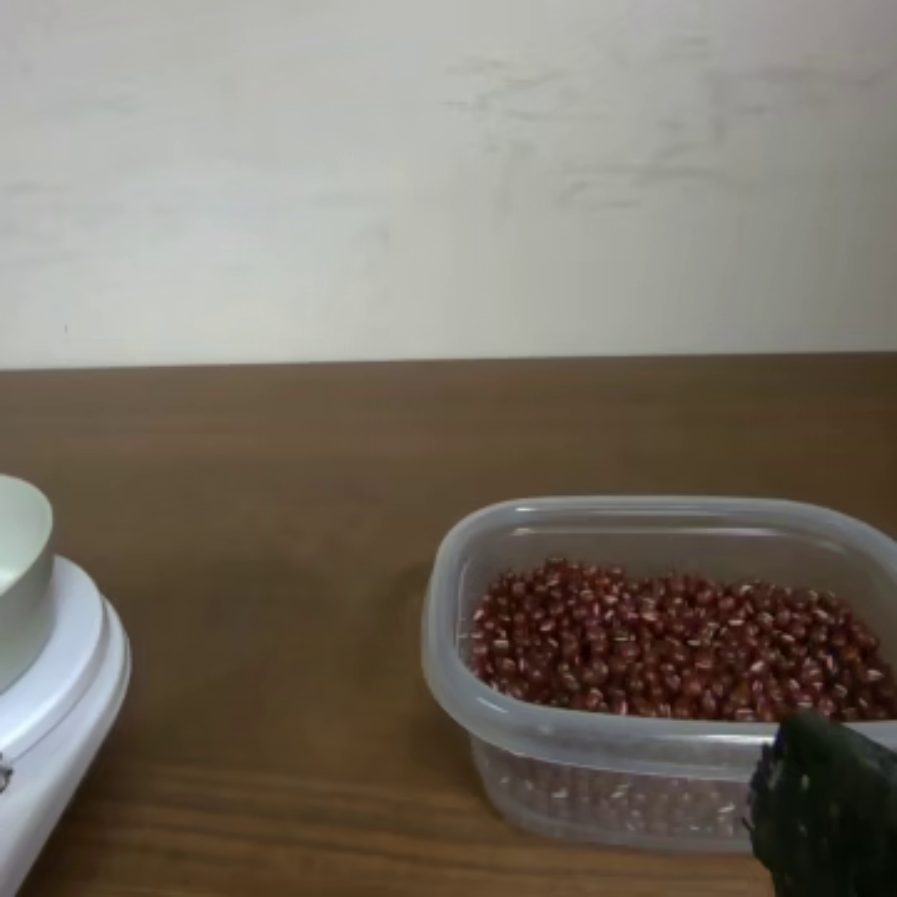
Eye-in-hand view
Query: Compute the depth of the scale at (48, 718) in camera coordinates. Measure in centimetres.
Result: Approximately 28.7 centimeters.
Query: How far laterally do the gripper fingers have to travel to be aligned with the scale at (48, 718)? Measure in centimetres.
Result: 12.0 centimeters to the left.
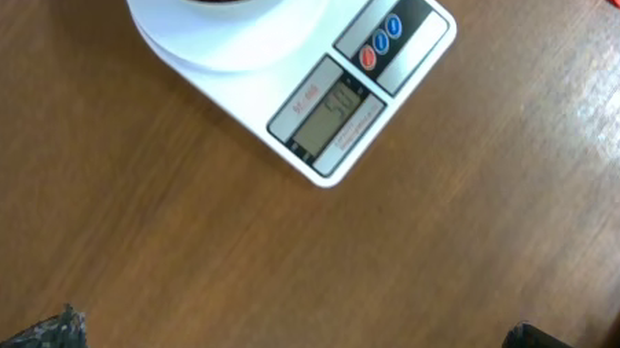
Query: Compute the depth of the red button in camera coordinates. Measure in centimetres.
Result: Approximately 31.0 centimeters.
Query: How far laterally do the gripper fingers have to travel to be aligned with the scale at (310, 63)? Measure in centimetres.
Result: 0.7 centimeters to the right.
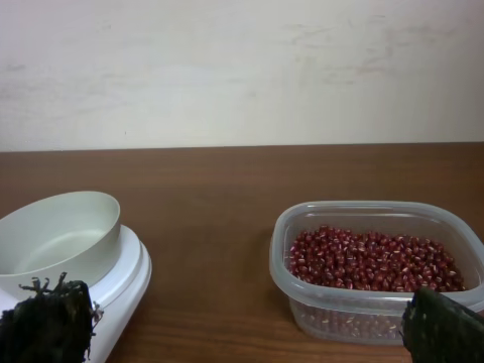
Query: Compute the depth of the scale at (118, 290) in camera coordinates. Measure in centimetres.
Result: Approximately 28.7 centimeters.
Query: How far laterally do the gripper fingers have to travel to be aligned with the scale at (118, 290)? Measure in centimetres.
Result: 12.0 centimeters to the left.
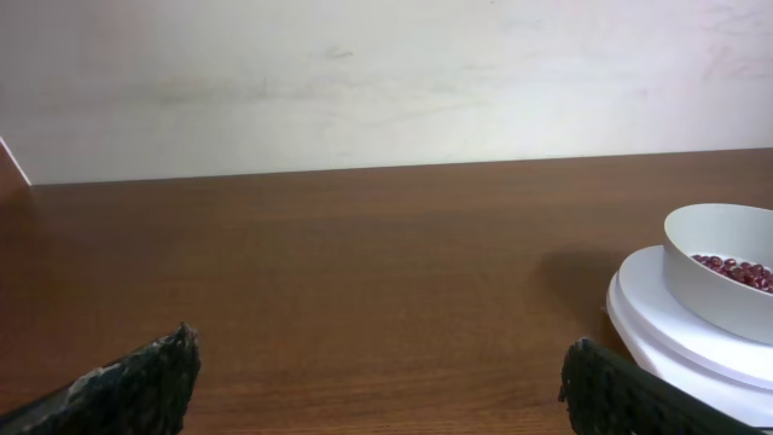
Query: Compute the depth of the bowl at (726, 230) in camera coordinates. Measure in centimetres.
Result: Approximately 31.2 centimeters.
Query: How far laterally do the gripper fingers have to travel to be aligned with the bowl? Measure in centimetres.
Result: 27.4 centimeters to the right.
